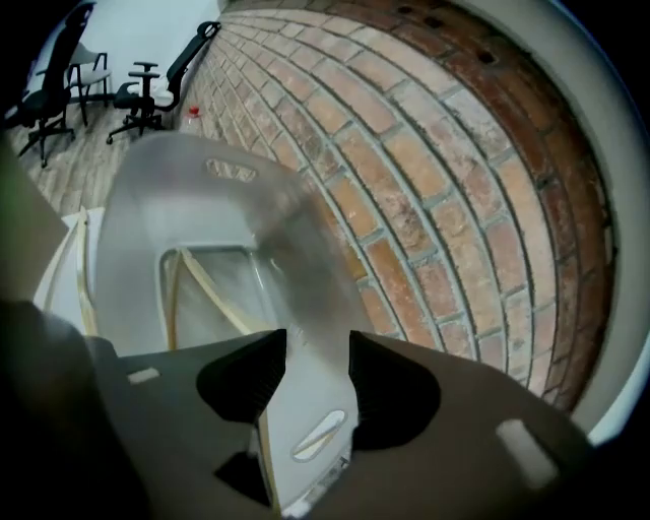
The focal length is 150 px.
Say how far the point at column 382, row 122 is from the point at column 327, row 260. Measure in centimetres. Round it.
Approximately 26 centimetres
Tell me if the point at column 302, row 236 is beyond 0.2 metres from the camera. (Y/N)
Y
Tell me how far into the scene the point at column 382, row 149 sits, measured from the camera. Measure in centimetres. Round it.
Approximately 20 centimetres
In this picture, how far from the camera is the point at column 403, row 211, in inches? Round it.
Approximately 8 inches
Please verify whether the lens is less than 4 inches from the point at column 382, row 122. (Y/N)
N
